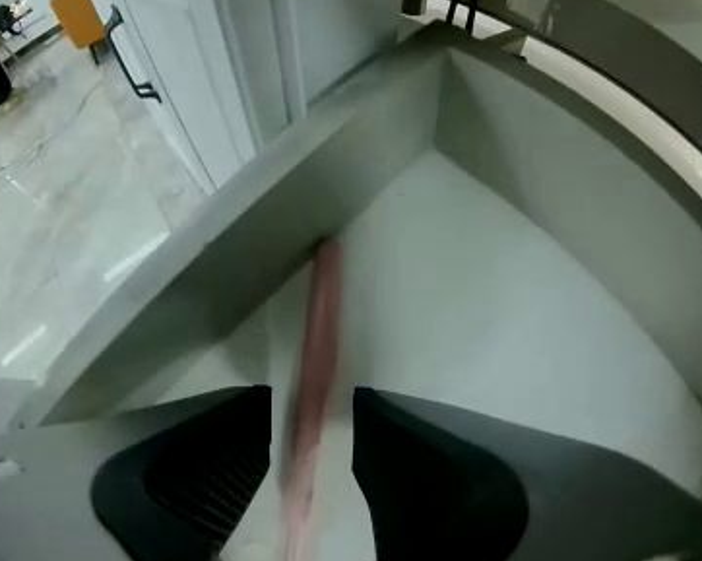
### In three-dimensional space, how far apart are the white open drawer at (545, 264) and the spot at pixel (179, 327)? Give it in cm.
~14.4 centimeters

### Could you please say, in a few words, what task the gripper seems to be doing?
Picking up or placing an item

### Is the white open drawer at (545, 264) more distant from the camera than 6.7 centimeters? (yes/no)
Yes

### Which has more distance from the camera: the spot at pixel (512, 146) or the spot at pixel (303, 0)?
The spot at pixel (512, 146)

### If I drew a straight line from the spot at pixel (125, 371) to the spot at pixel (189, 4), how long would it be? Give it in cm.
~13.4 centimeters

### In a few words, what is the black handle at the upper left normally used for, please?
Pulling something open

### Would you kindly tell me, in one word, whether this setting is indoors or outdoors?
Indoors

